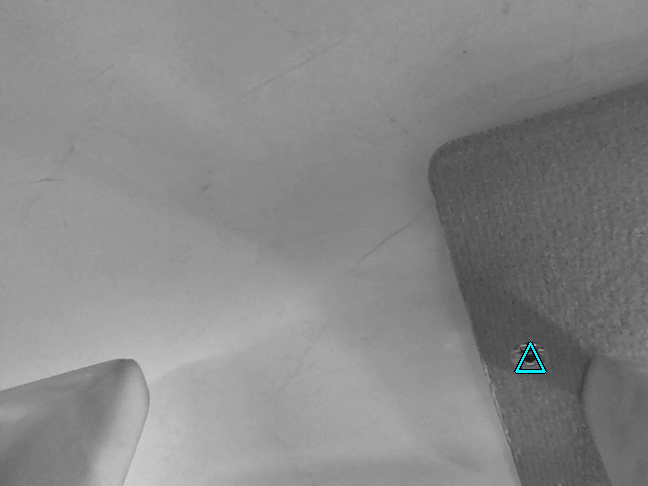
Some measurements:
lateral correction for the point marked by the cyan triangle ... right
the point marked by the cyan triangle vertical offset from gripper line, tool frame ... up 0.3 centimetres
